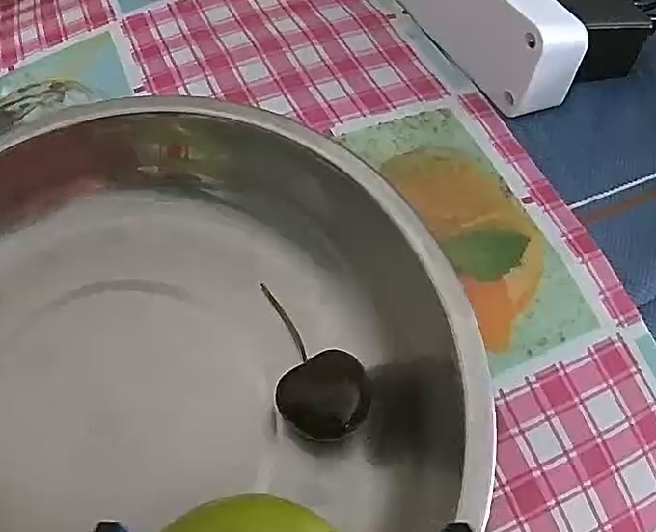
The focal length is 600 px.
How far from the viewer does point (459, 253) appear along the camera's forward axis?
207mm

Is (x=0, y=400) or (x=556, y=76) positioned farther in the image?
(x=556, y=76)

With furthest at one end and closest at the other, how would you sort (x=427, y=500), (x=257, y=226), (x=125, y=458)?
1. (x=257, y=226)
2. (x=125, y=458)
3. (x=427, y=500)

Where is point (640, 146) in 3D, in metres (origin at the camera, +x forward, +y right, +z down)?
(0.240, 0.141, -0.060)

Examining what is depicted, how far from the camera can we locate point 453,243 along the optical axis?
209 mm

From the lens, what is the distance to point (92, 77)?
10.17 inches

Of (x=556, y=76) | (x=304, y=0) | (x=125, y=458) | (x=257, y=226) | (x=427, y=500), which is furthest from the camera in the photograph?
(x=304, y=0)

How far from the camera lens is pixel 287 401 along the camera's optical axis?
0.164 m

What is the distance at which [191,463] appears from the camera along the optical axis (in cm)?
17.0

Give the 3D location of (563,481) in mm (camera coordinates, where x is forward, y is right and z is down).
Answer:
(164, 74, 63)

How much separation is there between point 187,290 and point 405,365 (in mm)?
79

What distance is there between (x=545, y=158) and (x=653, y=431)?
4.58 inches

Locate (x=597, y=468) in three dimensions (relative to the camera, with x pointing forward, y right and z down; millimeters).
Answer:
(166, 87, 60)

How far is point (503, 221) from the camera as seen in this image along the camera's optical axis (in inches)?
8.44

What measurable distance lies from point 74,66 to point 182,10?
0.062m

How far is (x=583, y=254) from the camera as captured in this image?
207 millimetres

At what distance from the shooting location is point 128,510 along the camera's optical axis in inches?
6.37

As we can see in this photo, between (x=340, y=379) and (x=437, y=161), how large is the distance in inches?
4.20

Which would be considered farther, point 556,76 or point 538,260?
point 556,76

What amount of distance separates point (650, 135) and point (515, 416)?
0.526 ft

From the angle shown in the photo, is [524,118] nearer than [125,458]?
No

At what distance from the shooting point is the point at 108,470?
0.551 feet

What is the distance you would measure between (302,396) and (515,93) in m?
0.157
